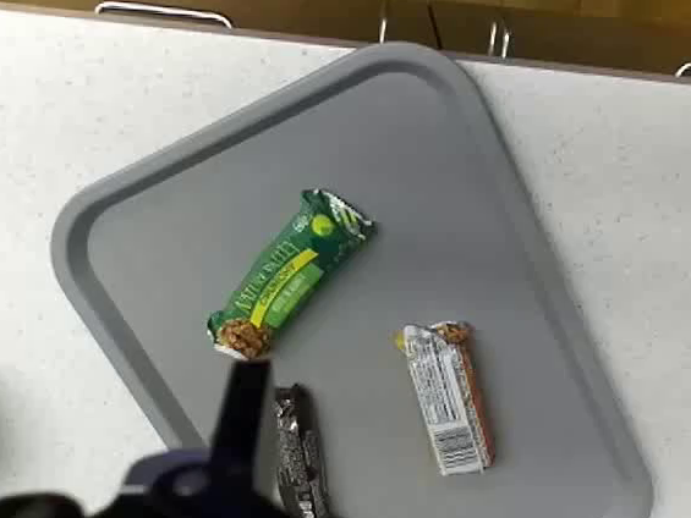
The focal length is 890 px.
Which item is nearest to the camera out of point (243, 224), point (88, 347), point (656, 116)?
point (656, 116)

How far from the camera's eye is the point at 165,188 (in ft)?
1.94

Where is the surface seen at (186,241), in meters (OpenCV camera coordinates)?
(-0.107, -0.012, 0.603)

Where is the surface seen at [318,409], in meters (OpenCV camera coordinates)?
(-0.020, 0.110, 0.644)

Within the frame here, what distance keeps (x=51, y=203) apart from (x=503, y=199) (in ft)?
0.98

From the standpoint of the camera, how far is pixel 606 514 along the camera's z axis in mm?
661

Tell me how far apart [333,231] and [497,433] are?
19.8cm

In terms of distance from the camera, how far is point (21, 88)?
0.57 metres

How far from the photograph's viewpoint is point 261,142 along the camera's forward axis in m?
0.58

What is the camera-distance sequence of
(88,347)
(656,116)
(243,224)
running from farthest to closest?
1. (88,347)
2. (243,224)
3. (656,116)

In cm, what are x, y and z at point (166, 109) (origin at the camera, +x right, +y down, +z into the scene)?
(-11.4, -9.5, 57.4)

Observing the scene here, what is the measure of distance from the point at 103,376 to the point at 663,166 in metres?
0.41

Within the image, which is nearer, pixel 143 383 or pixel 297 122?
pixel 297 122

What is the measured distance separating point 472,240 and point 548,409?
0.462 feet

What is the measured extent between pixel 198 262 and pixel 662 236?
12.14 inches

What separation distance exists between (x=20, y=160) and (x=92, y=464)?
0.24m

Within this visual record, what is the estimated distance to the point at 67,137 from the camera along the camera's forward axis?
58.4cm

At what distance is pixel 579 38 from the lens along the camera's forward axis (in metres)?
1.03

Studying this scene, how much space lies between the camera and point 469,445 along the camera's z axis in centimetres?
61.3

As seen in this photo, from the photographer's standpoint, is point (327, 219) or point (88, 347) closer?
point (327, 219)

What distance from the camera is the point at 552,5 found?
139.8 centimetres

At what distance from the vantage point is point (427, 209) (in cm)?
58.6

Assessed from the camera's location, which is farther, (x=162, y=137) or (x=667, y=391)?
(x=667, y=391)
